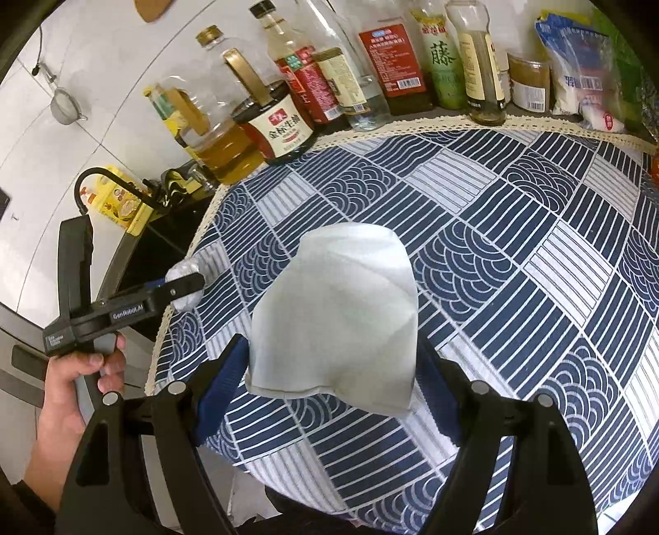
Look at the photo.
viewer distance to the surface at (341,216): 0.26 meters
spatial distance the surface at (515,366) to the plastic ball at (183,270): 0.30 meters
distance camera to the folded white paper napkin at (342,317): 0.10 meters
